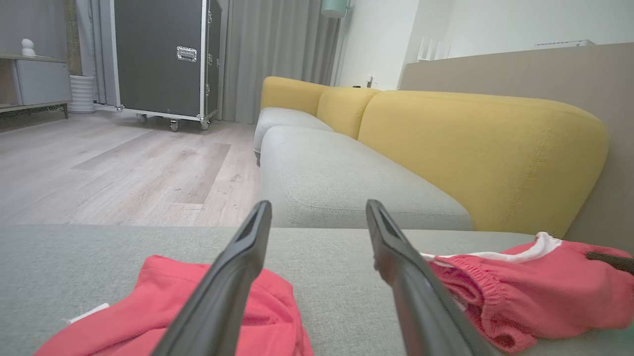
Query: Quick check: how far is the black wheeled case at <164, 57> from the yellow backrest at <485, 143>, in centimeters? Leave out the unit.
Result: 235.4
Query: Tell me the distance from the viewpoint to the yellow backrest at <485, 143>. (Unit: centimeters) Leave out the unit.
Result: 71.8
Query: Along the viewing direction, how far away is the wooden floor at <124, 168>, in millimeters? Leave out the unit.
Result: 1294
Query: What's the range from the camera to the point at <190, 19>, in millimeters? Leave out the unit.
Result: 1891
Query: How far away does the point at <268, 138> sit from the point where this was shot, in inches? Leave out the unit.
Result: 48.4
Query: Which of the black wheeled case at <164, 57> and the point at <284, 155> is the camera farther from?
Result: black wheeled case at <164, 57>
